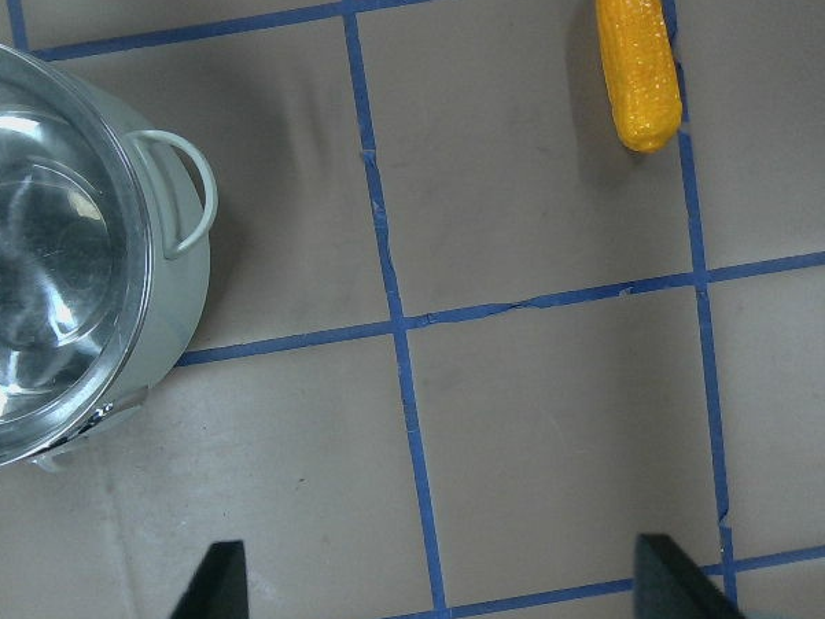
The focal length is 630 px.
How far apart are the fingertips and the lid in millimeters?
391
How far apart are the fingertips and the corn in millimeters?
403
